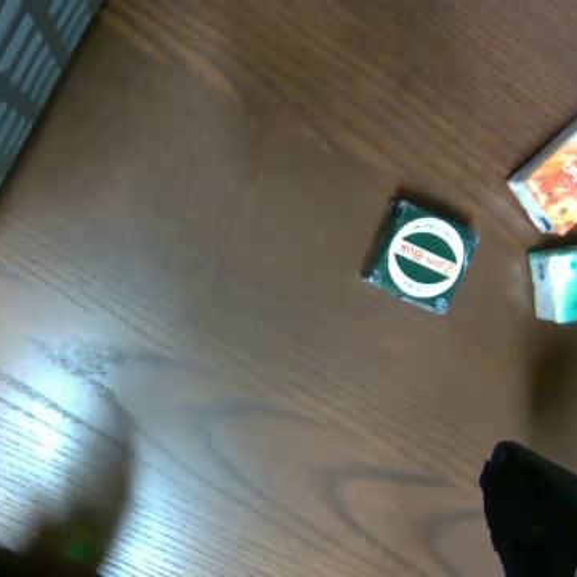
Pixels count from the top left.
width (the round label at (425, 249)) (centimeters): 5.3
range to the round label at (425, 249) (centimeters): 36.2
